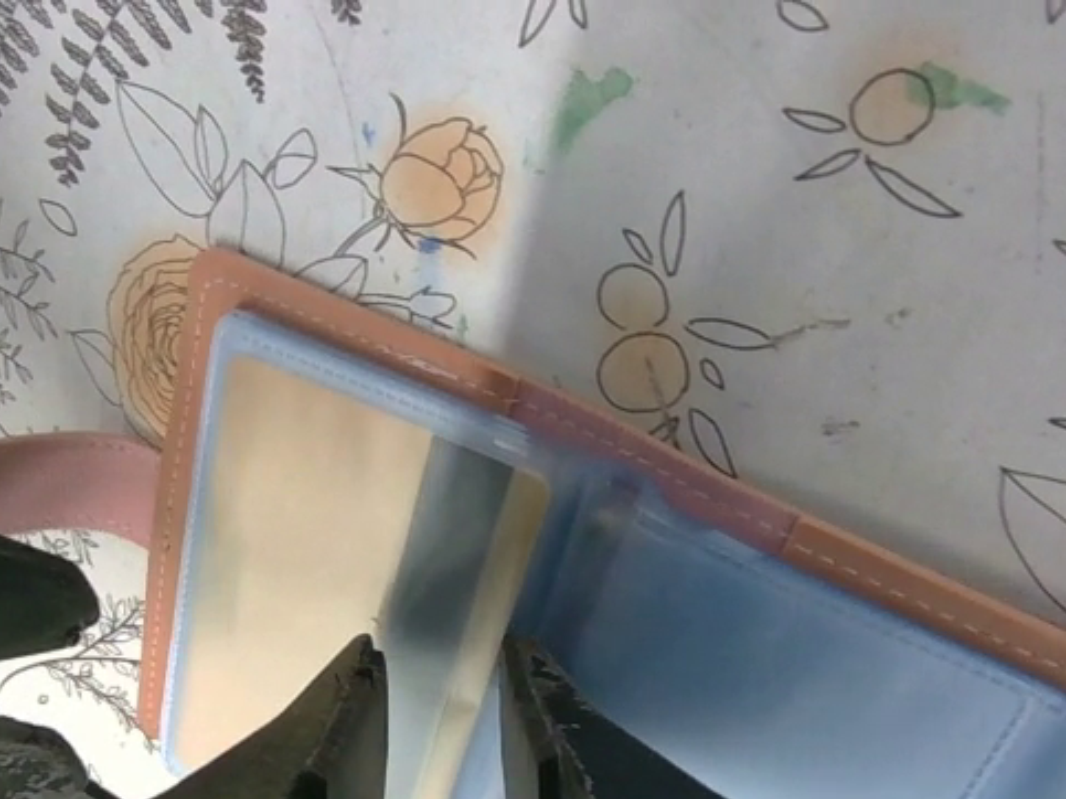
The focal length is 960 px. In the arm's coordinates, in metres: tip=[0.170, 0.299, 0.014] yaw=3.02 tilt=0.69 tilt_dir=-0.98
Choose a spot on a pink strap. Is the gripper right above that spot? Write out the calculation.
Pink strap: at (38, 480)
Going straight down, the gripper lands at: (455, 647)
Offset right in the picture: about -0.080 m
Offset up in the picture: about 0.019 m
Picture right, in the arm's axes = (cos(yaw), sin(yaw)) = (cos(3.02), sin(3.02)) = (-0.993, 0.121)
Picture up, in the arm's axes = (-sin(yaw), cos(yaw)) = (-0.121, -0.993)
Move = offset right * picture right + offset up * picture up = -0.080 * (-0.993, 0.121) + 0.019 * (-0.121, -0.993) = (0.077, -0.029) m
New position = tip + move = (0.170, 0.299) + (0.077, -0.029) = (0.247, 0.270) m
Distance to move = sqrt(0.077^2 + (-0.029)^2) = 0.082 m
Lined up (within 0.02 m)? 0.082 >= 0.02, so no
